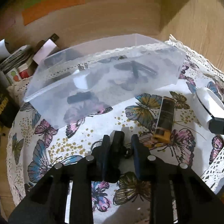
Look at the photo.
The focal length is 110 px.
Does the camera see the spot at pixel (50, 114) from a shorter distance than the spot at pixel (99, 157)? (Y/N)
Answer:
N
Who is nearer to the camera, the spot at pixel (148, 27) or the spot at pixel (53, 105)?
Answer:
the spot at pixel (53, 105)
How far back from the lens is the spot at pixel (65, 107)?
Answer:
Looks like 12.9 cm.
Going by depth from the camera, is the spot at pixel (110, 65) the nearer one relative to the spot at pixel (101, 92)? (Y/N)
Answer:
Y
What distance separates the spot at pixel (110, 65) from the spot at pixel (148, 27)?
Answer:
40.0 cm or so.
